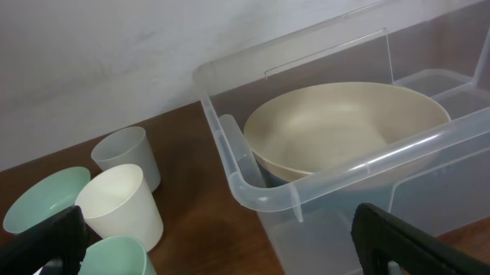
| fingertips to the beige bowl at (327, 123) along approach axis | 26.1 cm |
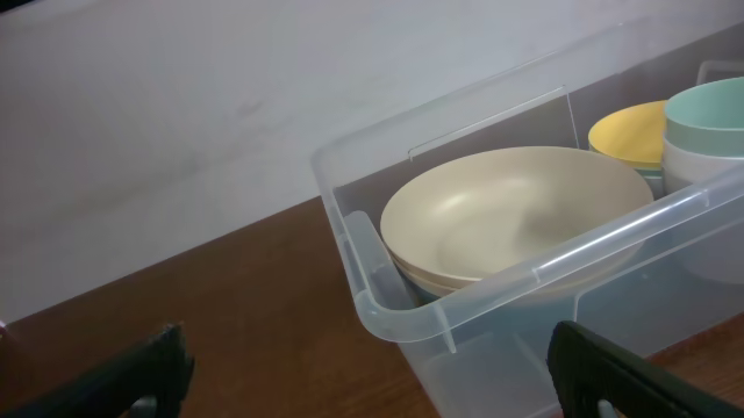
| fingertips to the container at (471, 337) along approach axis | 7.2 cm |
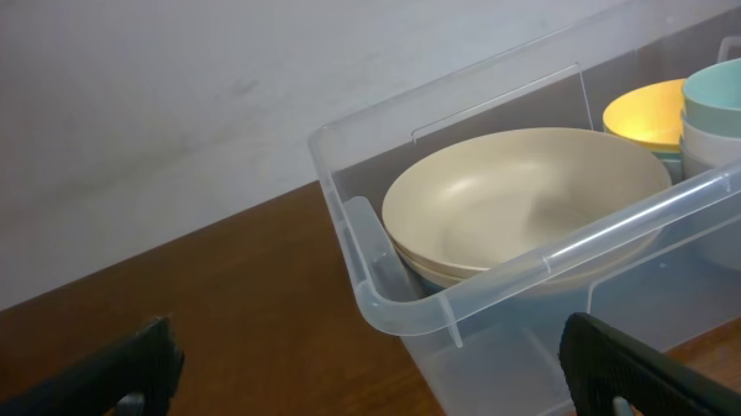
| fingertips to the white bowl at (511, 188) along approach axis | 27.4 cm |
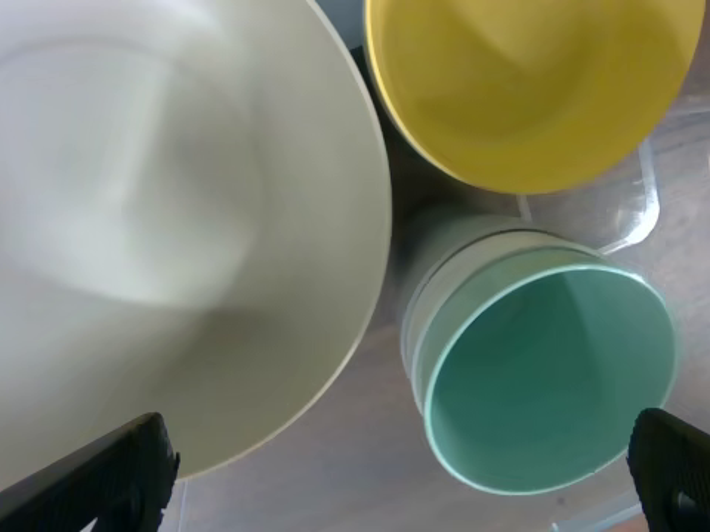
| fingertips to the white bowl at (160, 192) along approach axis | 11.8 cm |
